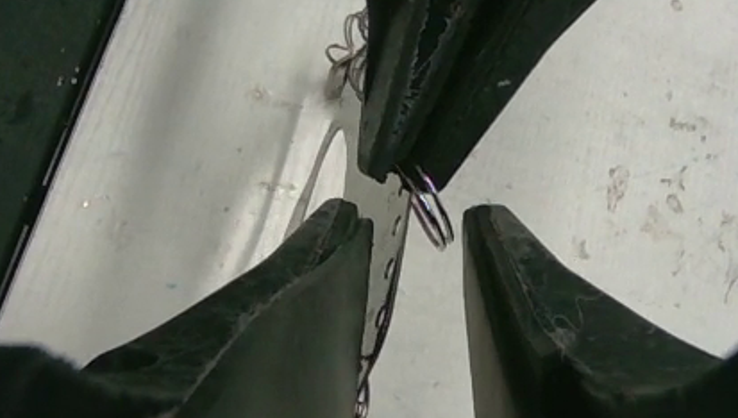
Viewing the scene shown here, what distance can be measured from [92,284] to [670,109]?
26.7cm

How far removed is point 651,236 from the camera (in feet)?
1.163

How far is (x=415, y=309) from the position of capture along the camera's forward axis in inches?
12.69

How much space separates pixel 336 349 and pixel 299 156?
205 millimetres

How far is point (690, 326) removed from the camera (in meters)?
0.357

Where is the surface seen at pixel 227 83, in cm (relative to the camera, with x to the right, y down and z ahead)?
(-5.5, -5.0, 30.9)

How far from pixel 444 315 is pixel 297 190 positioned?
79 millimetres

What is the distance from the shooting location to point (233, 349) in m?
0.081

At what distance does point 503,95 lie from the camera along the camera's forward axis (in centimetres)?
12.3

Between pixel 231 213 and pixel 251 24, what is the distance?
77 millimetres

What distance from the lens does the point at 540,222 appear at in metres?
0.340

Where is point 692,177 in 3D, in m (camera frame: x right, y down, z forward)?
(0.156, -0.015, 0.364)

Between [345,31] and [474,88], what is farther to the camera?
[345,31]

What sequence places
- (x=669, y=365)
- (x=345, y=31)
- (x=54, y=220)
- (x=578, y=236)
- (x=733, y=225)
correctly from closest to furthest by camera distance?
(x=669, y=365) → (x=54, y=220) → (x=345, y=31) → (x=578, y=236) → (x=733, y=225)

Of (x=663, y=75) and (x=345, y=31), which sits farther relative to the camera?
(x=663, y=75)

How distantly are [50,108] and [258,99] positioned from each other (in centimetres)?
7.6

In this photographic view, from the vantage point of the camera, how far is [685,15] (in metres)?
0.371

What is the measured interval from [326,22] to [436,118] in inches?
8.16

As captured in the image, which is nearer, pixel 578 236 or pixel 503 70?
pixel 503 70

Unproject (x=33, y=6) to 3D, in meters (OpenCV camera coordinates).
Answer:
(-0.125, -0.076, 0.292)

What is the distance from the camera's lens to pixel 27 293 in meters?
0.286

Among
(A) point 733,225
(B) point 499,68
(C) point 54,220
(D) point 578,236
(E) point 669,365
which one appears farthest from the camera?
(A) point 733,225

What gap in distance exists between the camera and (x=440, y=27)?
0.111 meters
